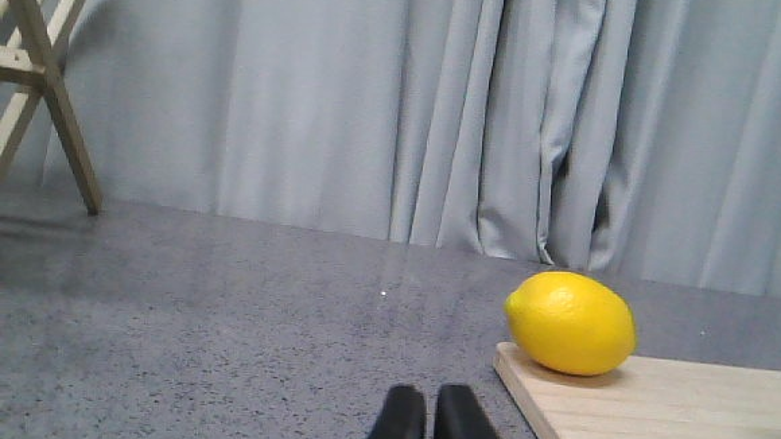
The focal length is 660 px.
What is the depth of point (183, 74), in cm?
71.5
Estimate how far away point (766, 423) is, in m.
0.42
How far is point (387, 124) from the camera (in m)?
0.76
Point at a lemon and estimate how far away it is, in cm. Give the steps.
Location: (572, 325)
Endpoints: (527, 279), (615, 366)
Span in the image = √((615 − 527)² + (366 − 279)²) = 124 px
Real span ≈ 7.8 cm
Depth = focal length × real span ÷ span in the image = 660 × 7.8 ÷ 124 = 41.5 cm
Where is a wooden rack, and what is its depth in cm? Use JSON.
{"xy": [31, 54], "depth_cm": 47.1}
